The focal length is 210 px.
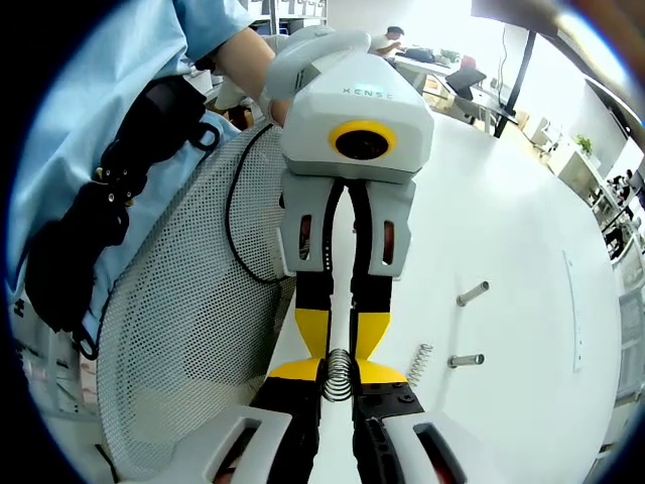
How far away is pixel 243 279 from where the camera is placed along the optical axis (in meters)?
0.232

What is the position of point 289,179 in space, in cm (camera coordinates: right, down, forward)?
(-2.6, -4.8, 12.3)

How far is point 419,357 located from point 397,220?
0.178 meters

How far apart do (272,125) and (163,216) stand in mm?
166

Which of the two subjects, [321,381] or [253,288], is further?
[253,288]

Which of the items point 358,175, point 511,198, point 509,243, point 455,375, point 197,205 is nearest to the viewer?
point 358,175

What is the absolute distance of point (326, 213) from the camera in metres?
0.124

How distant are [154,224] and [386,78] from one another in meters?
0.202

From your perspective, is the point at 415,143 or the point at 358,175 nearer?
the point at 415,143

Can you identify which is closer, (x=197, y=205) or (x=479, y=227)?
(x=197, y=205)

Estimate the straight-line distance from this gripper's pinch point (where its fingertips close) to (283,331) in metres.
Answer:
0.124

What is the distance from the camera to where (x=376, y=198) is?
12.3cm

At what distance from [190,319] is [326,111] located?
21.8cm

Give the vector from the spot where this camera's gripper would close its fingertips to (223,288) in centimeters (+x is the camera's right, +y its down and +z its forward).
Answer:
(-12.4, -2.8, 8.6)

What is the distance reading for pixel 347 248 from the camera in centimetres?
28.3

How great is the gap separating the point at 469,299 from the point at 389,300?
17.2 centimetres

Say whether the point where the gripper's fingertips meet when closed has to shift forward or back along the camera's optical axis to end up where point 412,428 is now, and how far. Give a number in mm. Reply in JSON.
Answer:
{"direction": "back", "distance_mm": 77}

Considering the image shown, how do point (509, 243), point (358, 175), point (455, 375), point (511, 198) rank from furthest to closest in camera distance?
point (511, 198)
point (509, 243)
point (455, 375)
point (358, 175)

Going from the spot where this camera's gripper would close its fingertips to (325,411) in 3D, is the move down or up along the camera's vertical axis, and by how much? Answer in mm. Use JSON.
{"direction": "down", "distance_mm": 105}

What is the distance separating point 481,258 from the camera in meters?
0.278

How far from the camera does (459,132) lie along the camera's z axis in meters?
0.474

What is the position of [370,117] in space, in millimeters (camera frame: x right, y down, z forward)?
(14, -51, 65)

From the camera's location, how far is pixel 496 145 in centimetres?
46.9

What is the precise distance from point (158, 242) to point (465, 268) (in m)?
0.374

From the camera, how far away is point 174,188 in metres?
0.145

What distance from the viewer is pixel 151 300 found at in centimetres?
14.4

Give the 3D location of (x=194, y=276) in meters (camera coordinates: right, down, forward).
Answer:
(-0.140, 0.019, 0.183)
